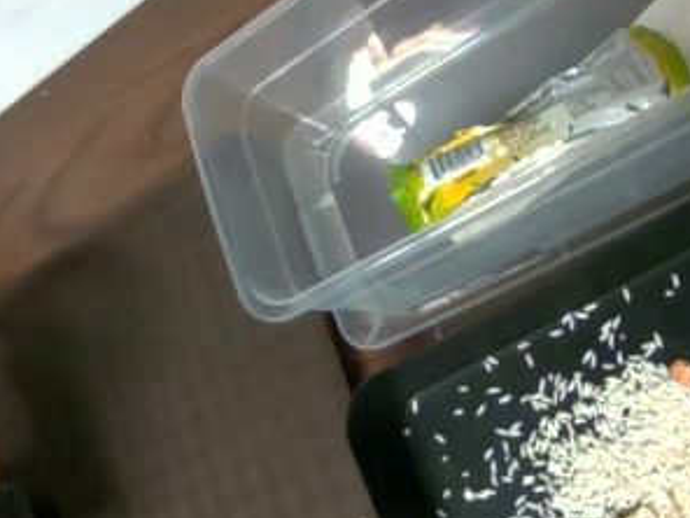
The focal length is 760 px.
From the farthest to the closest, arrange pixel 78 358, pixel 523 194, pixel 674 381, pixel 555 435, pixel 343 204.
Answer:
pixel 78 358 > pixel 343 204 > pixel 555 435 > pixel 674 381 > pixel 523 194

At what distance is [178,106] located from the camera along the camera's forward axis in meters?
0.494

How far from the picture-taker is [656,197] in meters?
0.333

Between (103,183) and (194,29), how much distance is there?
0.386 feet

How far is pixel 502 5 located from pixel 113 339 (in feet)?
1.002

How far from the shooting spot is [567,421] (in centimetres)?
33.5

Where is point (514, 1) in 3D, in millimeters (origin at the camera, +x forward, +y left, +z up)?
(383, -87, 131)

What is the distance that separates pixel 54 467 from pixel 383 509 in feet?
0.812

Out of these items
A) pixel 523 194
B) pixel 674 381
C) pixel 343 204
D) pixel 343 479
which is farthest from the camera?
pixel 343 204

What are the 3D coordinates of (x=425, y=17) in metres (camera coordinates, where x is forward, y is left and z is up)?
(0.376, -0.041, 0.120)

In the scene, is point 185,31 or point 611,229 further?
point 185,31

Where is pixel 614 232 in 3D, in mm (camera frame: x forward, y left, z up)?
(340, -124, 12)

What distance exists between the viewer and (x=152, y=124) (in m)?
0.503

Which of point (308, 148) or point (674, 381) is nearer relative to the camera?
point (674, 381)

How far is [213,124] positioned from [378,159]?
0.322ft

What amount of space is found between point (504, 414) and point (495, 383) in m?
0.015

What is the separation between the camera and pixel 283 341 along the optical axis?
1.381ft

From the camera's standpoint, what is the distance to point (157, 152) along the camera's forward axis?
19.51 inches

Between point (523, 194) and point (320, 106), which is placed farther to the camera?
point (320, 106)

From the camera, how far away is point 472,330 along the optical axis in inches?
14.07

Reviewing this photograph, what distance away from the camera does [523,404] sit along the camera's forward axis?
0.348 m

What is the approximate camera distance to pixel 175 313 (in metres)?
0.463

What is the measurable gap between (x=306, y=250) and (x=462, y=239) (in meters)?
0.110
